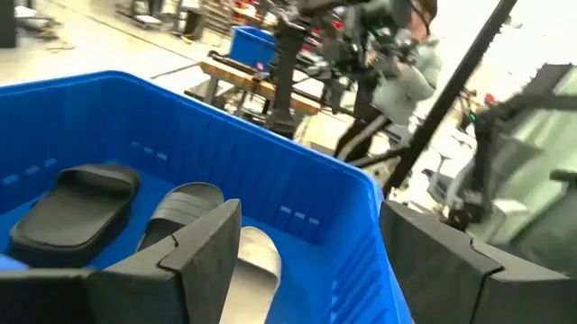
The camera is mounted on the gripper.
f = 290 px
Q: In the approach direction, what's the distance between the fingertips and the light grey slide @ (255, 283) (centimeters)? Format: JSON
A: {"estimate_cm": 27.8}
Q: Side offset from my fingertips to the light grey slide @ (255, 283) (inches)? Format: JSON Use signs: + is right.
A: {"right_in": -2.6}
